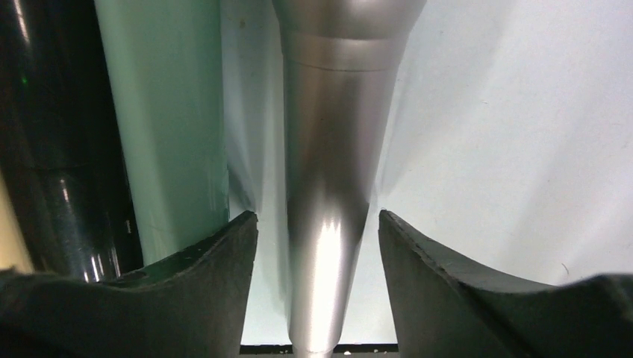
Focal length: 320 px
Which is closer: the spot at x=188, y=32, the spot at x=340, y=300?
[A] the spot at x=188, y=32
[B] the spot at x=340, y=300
[A]
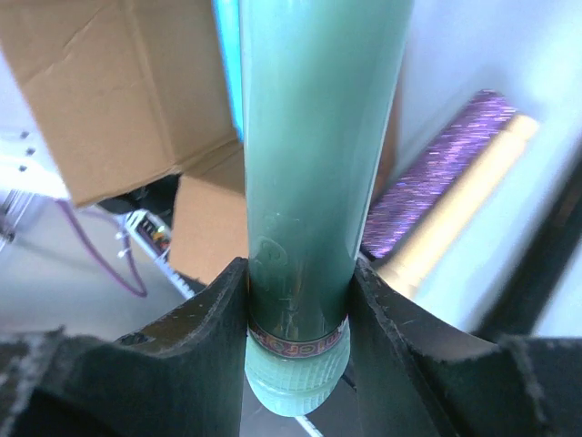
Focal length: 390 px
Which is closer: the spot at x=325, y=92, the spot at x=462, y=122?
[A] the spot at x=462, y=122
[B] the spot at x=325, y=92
[B]
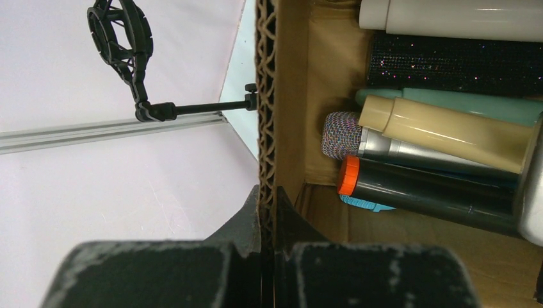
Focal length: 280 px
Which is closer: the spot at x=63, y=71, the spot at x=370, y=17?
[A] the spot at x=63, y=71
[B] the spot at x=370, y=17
[B]
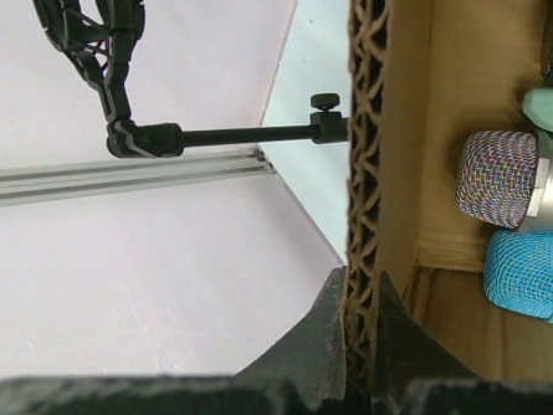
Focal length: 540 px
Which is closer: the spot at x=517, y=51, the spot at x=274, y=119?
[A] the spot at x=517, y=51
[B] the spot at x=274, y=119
[A]
